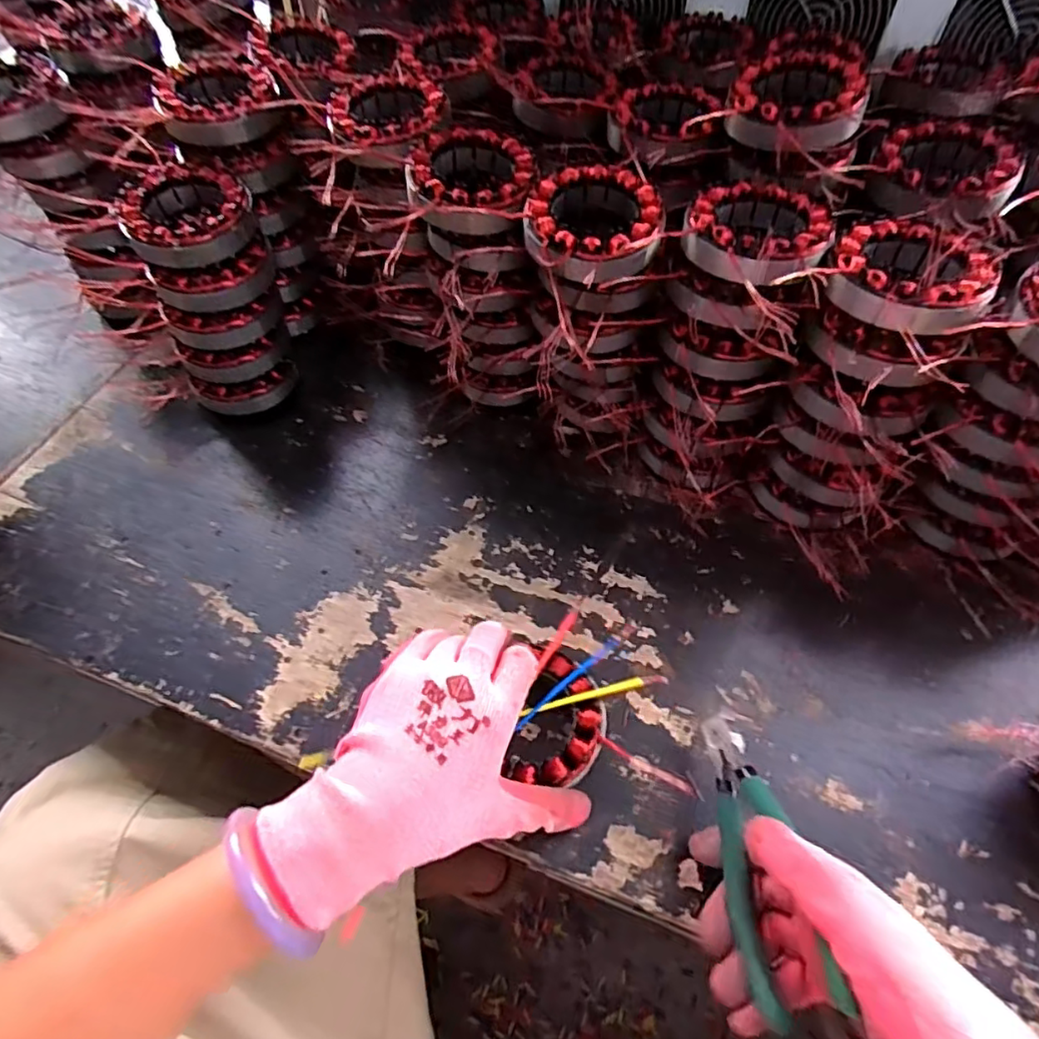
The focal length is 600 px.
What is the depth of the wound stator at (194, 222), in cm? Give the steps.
Endpoints: (115, 217), (255, 217)
Physical size ≈ 10.0 cm
Apparent size = 255 - 115 = 140 px
Distance = focal length · physical size / apparent size = 600 · 10.0 / 140 = 42.9 cm
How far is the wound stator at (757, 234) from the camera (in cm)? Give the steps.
Endpoints: (682, 234), (834, 234)
Physical size ≈ 9.3 cm
Apparent size = 834 - 682 = 152 px
Distance = focal length · physical size / apparent size = 600 · 9.3 / 152 = 36.7 cm
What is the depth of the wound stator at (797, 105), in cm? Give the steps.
Endpoints: (728, 97), (869, 97)
Physical size ≈ 9.5 cm
Apparent size = 869 - 728 = 141 px
Distance = focal length · physical size / apparent size = 600 · 9.5 / 141 = 40.4 cm
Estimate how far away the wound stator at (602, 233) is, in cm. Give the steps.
Endpoints: (523, 225), (664, 225)
Physical size ≈ 9.1 cm
Apparent size = 664 - 523 = 141 px
Distance = focal length · physical size / apparent size = 600 · 9.1 / 141 = 38.7 cm
